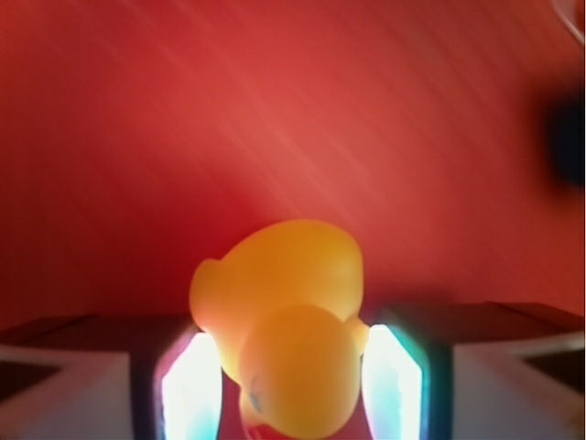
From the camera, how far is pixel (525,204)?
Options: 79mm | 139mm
79mm
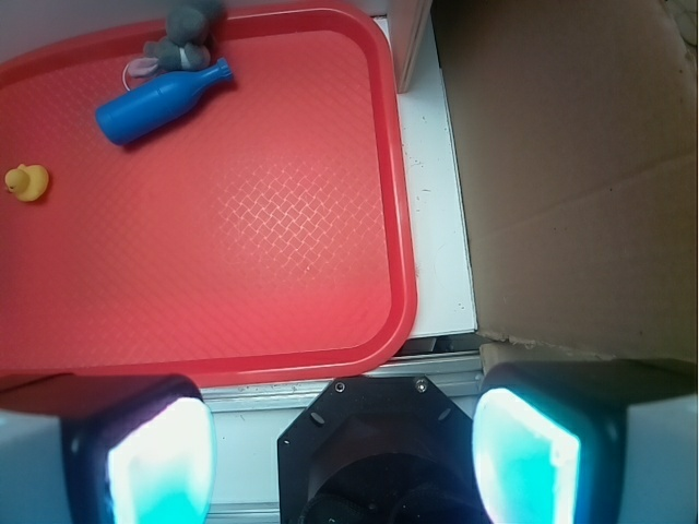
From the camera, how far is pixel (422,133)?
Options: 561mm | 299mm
299mm
